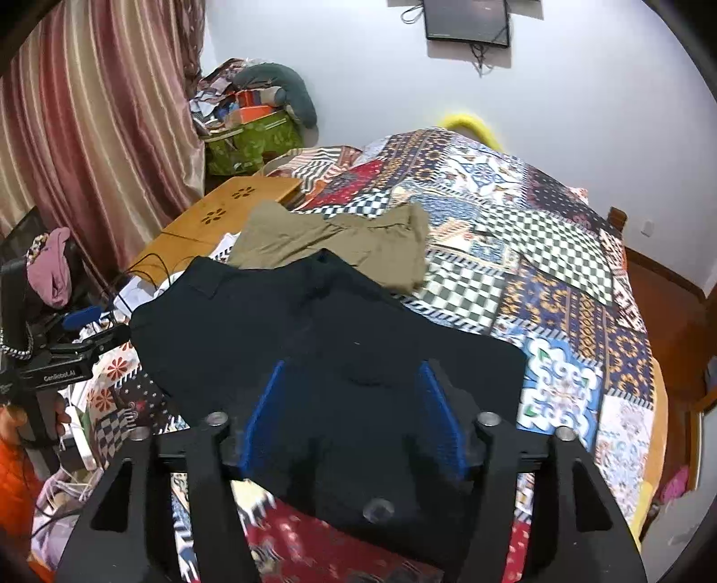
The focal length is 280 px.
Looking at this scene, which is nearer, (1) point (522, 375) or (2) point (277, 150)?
(1) point (522, 375)

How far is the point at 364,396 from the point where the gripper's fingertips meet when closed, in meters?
0.09

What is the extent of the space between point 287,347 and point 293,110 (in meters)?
1.62

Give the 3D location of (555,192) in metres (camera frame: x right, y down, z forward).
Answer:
(0.457, -0.236, 0.459)

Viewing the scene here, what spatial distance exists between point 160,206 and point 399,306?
1655mm

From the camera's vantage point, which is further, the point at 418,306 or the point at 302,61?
the point at 302,61

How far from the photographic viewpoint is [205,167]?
142.3 cm

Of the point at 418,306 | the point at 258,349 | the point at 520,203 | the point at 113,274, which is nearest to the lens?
the point at 258,349

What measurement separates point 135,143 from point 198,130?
1.405 ft

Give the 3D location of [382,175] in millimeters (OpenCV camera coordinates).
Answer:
(74, -282, 592)

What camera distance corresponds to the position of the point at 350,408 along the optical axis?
204mm

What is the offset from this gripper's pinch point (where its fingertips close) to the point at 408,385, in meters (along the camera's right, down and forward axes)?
(0.045, 0.033, 0.083)

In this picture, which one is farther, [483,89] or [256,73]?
[256,73]

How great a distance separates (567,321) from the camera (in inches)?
11.16

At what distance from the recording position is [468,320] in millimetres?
294

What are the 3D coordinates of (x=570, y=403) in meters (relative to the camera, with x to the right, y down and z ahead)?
(0.229, 0.110, 0.205)

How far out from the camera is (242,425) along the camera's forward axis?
0.232 ft

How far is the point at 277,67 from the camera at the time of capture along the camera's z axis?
1.15 metres

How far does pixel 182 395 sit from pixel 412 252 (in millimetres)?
318

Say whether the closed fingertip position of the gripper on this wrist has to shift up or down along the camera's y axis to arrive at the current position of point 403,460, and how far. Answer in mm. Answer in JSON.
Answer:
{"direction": "down", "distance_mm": 78}

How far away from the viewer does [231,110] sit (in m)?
1.24

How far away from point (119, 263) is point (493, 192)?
1.69 meters

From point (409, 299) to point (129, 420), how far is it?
37.0 cm

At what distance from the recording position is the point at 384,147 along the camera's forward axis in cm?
67.1

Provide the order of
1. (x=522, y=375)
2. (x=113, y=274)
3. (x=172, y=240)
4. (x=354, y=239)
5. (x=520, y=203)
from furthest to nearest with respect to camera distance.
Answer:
(x=113, y=274) > (x=172, y=240) > (x=520, y=203) > (x=354, y=239) > (x=522, y=375)

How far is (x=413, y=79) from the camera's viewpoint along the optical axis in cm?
107.2

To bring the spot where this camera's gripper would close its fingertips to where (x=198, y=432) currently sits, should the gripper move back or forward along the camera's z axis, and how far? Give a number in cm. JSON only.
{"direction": "back", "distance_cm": 6.5}
